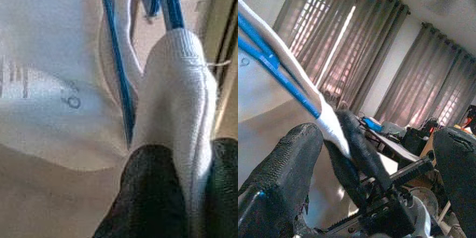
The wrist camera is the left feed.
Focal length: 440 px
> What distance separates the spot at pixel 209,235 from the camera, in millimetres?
68
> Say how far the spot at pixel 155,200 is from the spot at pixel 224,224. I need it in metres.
0.011
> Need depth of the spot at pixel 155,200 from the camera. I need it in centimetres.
6.9
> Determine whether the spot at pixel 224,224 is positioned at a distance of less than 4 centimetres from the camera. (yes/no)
no
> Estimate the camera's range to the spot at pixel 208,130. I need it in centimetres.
8.1
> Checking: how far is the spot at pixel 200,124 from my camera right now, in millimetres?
80
